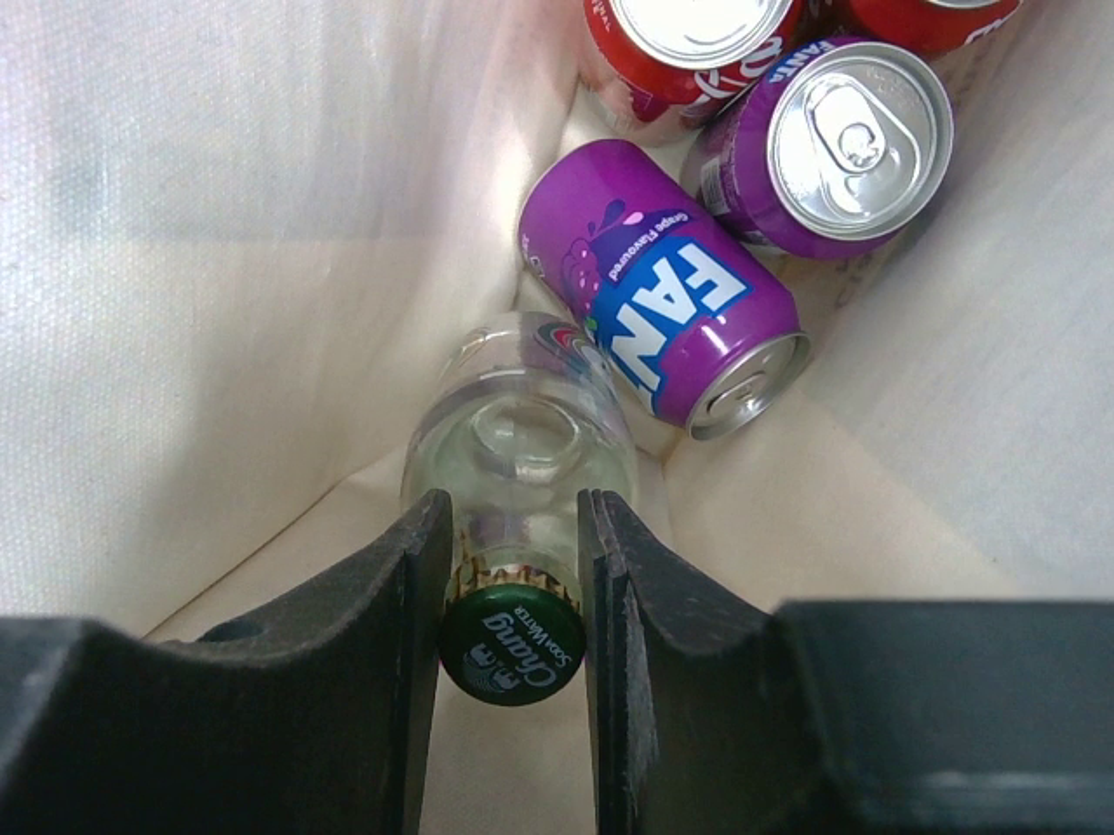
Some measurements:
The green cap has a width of 0.025 metres.
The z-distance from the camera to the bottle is 0.167 metres.
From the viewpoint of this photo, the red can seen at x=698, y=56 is 0.197 metres away.
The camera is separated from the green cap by 0.118 metres.
